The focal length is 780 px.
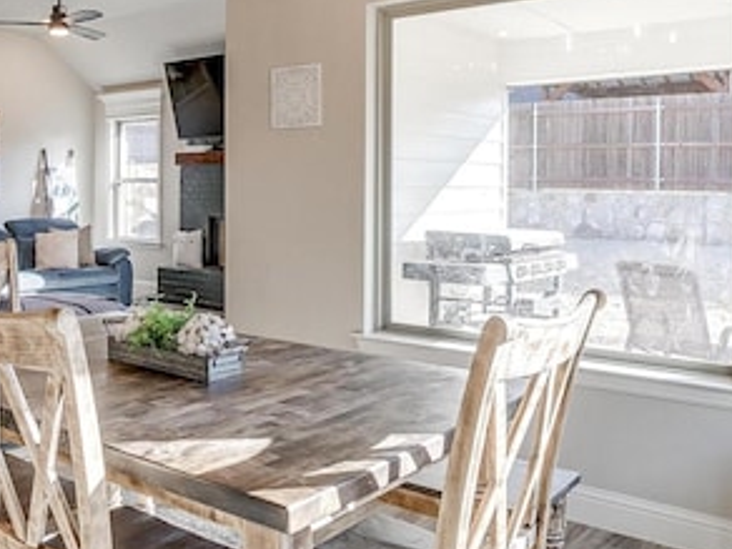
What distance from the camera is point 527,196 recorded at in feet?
11.2

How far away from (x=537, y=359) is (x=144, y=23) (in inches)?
280

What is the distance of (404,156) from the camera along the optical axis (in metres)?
3.62

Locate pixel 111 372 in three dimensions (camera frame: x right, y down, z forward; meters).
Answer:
(-0.70, 0.27, 2.11)

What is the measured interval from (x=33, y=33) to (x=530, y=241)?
6.99 metres

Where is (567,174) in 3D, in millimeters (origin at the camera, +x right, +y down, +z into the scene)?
(806, -422, 3297)

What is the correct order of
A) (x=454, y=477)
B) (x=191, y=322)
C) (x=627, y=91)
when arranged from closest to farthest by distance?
1. (x=454, y=477)
2. (x=191, y=322)
3. (x=627, y=91)

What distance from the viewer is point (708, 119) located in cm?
297

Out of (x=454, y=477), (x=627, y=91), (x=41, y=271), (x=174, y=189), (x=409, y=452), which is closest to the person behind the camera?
(x=454, y=477)

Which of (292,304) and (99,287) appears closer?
(292,304)

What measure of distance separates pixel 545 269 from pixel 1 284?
218 cm

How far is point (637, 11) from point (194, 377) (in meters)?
2.20

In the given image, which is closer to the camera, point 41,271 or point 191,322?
point 191,322

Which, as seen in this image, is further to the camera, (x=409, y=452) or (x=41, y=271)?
(x=41, y=271)

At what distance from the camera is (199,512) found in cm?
154

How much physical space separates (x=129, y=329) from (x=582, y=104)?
207 centimetres

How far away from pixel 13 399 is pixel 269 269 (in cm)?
249

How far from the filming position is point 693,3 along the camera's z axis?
2943 millimetres

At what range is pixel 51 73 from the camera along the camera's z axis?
851cm

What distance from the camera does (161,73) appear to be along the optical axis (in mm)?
8168

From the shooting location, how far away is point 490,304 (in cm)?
355

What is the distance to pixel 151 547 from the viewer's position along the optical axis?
172 cm

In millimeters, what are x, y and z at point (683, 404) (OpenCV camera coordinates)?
(1081, 436, 2948)
